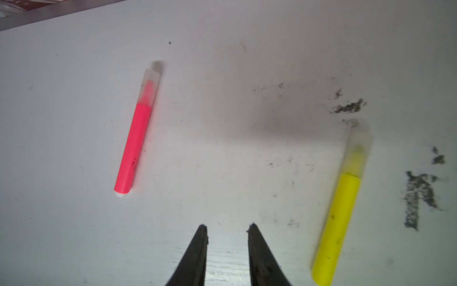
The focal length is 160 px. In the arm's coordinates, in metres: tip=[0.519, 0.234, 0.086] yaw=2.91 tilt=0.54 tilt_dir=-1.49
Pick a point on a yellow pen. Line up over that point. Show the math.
Yellow pen: at (360, 139)
Going straight down, the gripper lands at: (240, 198)
Error right in the picture ≈ 0.110 m
Error up in the picture ≈ 0.056 m
Picture right, in the arm's axes = (cos(yaw), sin(yaw)) = (cos(2.91), sin(2.91)) = (-0.973, 0.230)
Picture up, in the arm's axes = (-sin(yaw), cos(yaw)) = (-0.230, -0.973)
Move = error right * picture right + error up * picture up = 0.110 * (-0.973, 0.230) + 0.056 * (-0.230, -0.973) = (-0.120, -0.029) m
Goal = tip + move = (0.519, 0.234) + (-0.120, -0.029) = (0.399, 0.205) m
Length of the move = sqrt((-0.120)^2 + (-0.029)^2) = 0.123 m
Lined up to begin with (within 0.02 m)? 0.123 >= 0.02, so no
